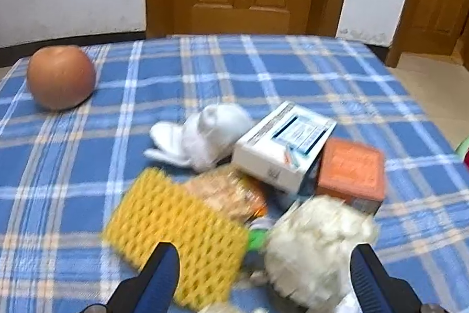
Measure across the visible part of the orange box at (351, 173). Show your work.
Actual size ~ 4.6 cm
Edges: (321, 162), (385, 186)
Apparent size = sqrt((385 - 321)**2 + (186 - 162)**2) = 68 px
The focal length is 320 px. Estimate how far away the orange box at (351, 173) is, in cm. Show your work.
Depth = focal length * actual size / apparent size = 320 * 4.6 / 68 = 21.6 cm
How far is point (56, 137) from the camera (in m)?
0.26
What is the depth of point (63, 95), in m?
0.27
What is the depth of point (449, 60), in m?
2.10
